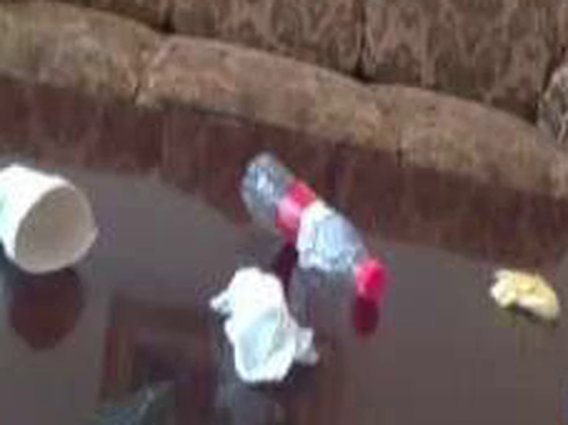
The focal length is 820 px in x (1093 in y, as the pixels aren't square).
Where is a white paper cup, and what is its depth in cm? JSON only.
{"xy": [38, 216], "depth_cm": 76.3}
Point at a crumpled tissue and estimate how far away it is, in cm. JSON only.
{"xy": [261, 326], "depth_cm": 71.6}
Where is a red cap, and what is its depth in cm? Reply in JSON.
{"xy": [371, 278], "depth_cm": 89.5}
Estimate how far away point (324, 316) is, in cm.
84.4
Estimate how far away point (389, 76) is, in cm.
235.7
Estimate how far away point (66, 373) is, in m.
0.65
